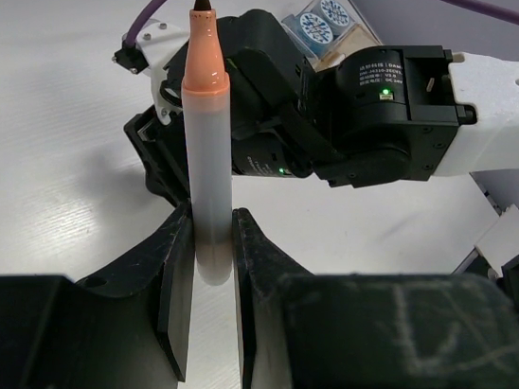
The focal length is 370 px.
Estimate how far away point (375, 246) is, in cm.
52.1
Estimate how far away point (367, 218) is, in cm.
53.8
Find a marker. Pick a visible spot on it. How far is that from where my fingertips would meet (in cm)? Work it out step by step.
Where the fingertips would meet: pixel (214, 213), depth ≈ 14.9 cm
Marker: pixel (205, 84), depth ≈ 10.3 cm
Forward = object depth − fingertip depth = 10.3 − 14.9 = -4.6 cm
Right of the fingertips ≈ -0.1 cm
Down from the fingertips ≈ -4.1 cm
Total distance = √(forward² + right² + down²) = √((-4.6)² + (-0.1)² + (-4.1)²) = 6.2 cm
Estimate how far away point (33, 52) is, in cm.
41.7
